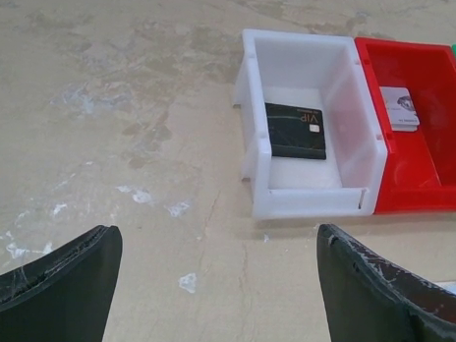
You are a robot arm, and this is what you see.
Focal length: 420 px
How much more must the gripper move forward for its fingers to be level with the white bin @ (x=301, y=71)?
=> 12.0 inches
What's the left-right separation from the fingertips to the white bin?
=> 3.0 inches to the right
Relative to the gripper, how far over to the left or right is the black card?
=> 2.7 inches to the right
